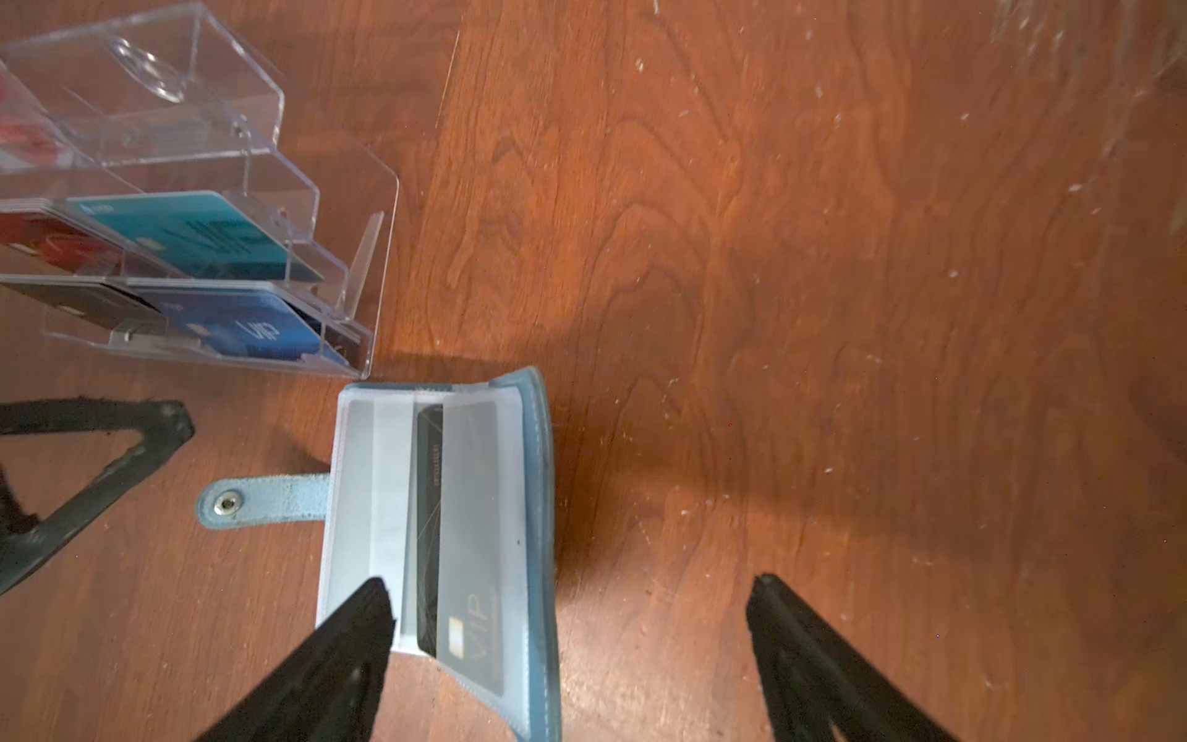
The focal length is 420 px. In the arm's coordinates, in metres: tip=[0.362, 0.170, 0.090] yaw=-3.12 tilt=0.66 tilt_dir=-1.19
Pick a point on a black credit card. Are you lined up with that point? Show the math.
Black credit card: pixel (430, 415)
Going straight down, the gripper lands at: (618, 520)
Offset right in the image ≈ -0.071 m
Offset up in the image ≈ 0.042 m
Image right, in the arm's axes = (cos(yaw), sin(yaw)) = (cos(-3.12), sin(-3.12)) = (-1.000, -0.022)
Image up, in the arm's axes = (-sin(yaw), cos(yaw)) = (0.022, -1.000)
Move = offset right × image right + offset up × image up = -0.071 × (-1.000, -0.022) + 0.042 × (0.022, -1.000) = (0.072, -0.040) m
New position = tip + move = (0.362, 0.170) + (0.072, -0.040) = (0.434, 0.130) m
Length of the move = √(0.072² + (-0.040)²) = 0.082 m
Lined up (within 0.02 m)? 0.082 ≥ 0.02, so no
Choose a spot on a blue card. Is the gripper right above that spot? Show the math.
Blue card: pixel (187, 227)
Going straight down, the gripper lands at: (618, 520)
Offset right in the image ≈ -0.173 m
Offset up in the image ≈ 0.116 m
Image right, in the arm's axes = (cos(yaw), sin(yaw)) = (cos(-3.12), sin(-3.12)) = (-1.000, -0.022)
Image up, in the arm's axes = (-sin(yaw), cos(yaw)) = (0.022, -1.000)
Move = offset right × image right + offset up × image up = -0.173 × (-1.000, -0.022) + 0.116 × (0.022, -1.000) = (0.176, -0.112) m
New position = tip + move = (0.362, 0.170) + (0.176, -0.112) = (0.538, 0.058) m
Length of the move = √(0.176² + (-0.112)²) = 0.209 m
Lined up (within 0.02 m)? 0.209 ≥ 0.02, so no
